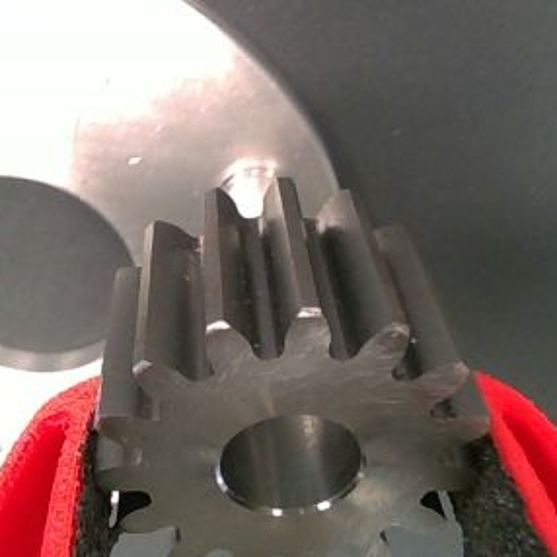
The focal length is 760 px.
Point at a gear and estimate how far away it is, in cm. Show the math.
Position in the image: (263, 450)
Edge pixels: (98, 464), (438, 313)
Span in the image = sqrt((438 - 98)^2 + (464 - 313)^2) = 372 px
Actual span: about 4.0 cm
Depth = focal length * actual span / span in the image = 760 * 4.0 / 372 = 8.2 cm
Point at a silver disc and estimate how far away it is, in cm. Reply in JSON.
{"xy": [30, 61], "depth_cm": 13.6}
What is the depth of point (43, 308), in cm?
17.2
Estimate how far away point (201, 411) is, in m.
0.077
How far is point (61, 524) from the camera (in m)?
0.070
